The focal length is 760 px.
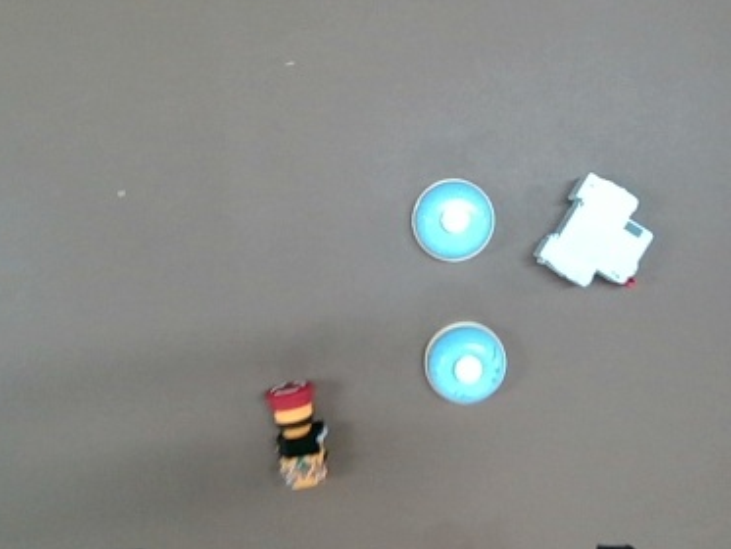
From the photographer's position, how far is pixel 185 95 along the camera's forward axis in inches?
23.84

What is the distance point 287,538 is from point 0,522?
23.2 cm

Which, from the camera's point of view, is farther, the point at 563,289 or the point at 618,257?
the point at 563,289

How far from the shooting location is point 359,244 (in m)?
0.603

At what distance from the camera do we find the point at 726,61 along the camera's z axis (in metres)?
0.578

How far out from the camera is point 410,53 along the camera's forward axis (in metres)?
0.594

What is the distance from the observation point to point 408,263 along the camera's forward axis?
0.601 m

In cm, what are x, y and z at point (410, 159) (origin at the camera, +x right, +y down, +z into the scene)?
(3.6, -9.0, 59.8)

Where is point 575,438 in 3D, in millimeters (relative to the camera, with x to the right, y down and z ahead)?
(169, 132, 599)

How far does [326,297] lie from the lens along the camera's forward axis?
1.989ft

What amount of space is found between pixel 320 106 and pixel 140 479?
0.331 metres

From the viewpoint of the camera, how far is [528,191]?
1.946ft

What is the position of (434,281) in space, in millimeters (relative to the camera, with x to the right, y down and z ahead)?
(55, 6, 601)

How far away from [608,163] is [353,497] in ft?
1.099

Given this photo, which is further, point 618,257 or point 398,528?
point 398,528

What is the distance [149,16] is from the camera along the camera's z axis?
604 mm

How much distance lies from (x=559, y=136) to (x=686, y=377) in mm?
219

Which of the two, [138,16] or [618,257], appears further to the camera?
[138,16]

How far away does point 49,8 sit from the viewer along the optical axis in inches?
23.97

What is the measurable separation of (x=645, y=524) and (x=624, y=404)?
101 millimetres

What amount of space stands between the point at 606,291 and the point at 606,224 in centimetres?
6.3
